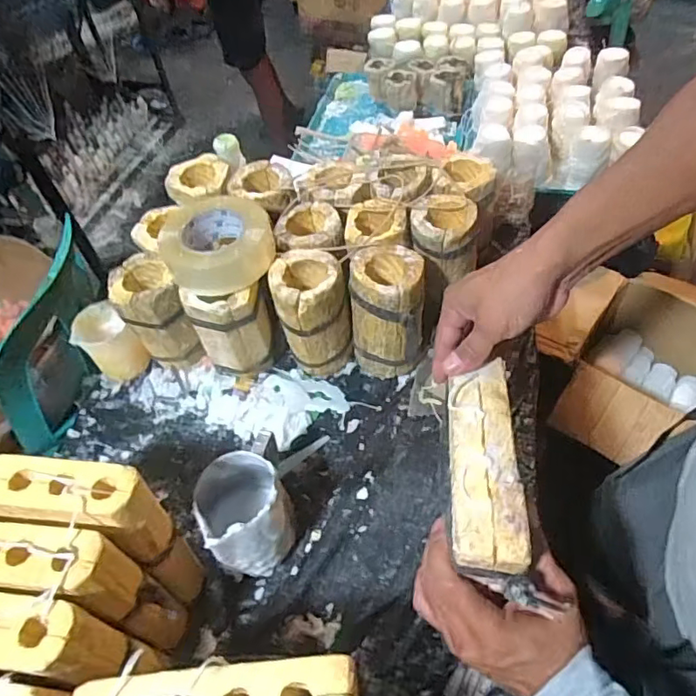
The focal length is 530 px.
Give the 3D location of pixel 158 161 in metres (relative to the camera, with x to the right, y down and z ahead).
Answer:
(-0.796, -0.794, 2.250)

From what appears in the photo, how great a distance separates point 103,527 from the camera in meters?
0.46

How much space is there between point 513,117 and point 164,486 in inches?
34.01

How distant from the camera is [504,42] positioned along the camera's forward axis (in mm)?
1195

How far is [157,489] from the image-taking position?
66.8 cm

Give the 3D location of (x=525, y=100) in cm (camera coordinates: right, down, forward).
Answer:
(34.8, -48.5, 98.6)

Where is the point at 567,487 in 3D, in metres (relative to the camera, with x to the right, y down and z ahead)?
(0.326, 0.206, 0.781)

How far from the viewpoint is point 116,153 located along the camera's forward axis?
7.175 feet

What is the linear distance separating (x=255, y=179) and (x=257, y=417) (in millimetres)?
341

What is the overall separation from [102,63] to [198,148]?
46.7 centimetres

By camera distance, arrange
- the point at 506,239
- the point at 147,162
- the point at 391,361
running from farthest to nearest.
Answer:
the point at 147,162, the point at 506,239, the point at 391,361

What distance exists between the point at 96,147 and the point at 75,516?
2.10 metres

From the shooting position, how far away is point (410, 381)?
72.0 centimetres

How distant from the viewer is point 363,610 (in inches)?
22.13

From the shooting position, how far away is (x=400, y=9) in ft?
4.29

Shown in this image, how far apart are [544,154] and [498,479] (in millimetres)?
695

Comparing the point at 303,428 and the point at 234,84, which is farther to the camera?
the point at 234,84

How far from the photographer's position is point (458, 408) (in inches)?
16.48

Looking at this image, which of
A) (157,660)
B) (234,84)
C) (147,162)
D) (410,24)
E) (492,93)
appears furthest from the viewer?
(234,84)

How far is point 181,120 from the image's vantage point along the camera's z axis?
7.812ft

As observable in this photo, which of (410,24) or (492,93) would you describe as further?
(410,24)

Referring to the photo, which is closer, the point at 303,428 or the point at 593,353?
the point at 303,428

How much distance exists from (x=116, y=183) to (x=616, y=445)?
206.0 cm
